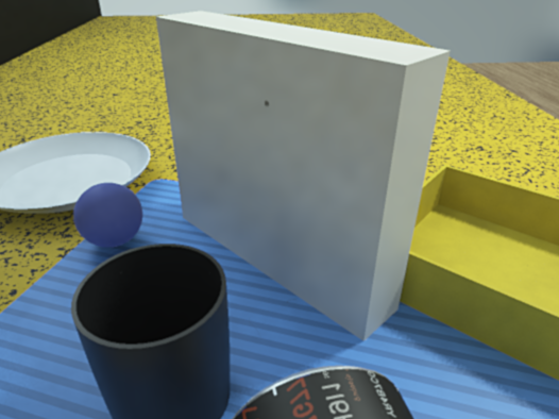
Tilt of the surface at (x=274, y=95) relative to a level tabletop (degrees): 90
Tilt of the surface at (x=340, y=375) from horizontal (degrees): 11
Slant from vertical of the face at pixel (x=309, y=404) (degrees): 81
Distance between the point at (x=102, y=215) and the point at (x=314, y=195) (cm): 18.1
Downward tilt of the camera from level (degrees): 32
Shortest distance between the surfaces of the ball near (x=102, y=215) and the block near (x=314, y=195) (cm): 3.9
